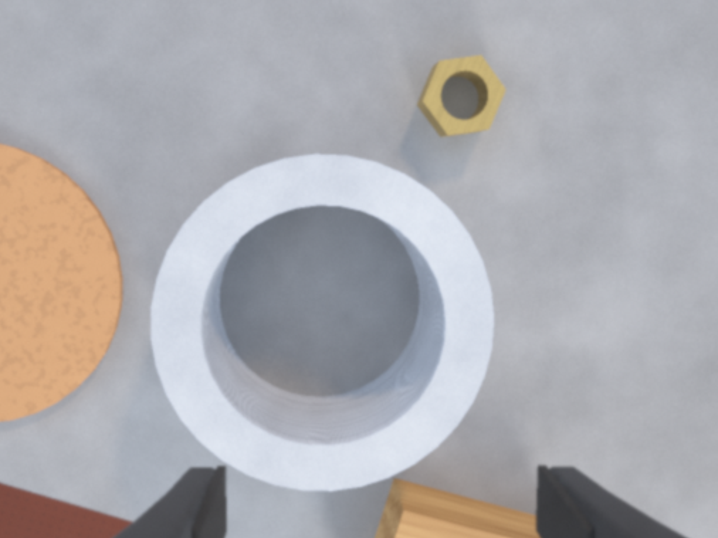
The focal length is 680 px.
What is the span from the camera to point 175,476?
0.262m

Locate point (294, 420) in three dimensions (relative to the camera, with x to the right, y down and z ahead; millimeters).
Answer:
(-22, 52, 233)

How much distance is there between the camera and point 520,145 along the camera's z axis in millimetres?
256

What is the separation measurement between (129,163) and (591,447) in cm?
20.9

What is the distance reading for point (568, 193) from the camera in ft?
0.853

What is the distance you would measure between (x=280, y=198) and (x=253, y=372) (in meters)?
0.084

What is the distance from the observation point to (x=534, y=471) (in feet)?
0.899

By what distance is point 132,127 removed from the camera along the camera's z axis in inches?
9.58

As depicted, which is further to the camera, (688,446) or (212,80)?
(688,446)

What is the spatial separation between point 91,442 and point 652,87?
251 mm

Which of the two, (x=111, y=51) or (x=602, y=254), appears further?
(x=602, y=254)

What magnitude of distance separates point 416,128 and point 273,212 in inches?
2.98

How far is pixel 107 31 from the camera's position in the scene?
0.238 meters

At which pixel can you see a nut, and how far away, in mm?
(481,84), 243 mm

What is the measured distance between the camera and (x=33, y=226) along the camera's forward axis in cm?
24.1

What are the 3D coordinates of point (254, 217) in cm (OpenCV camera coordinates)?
(-3.2, -1.5, 20.4)

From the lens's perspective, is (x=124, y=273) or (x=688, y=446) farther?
(x=688, y=446)

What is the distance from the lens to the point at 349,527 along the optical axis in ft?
0.889
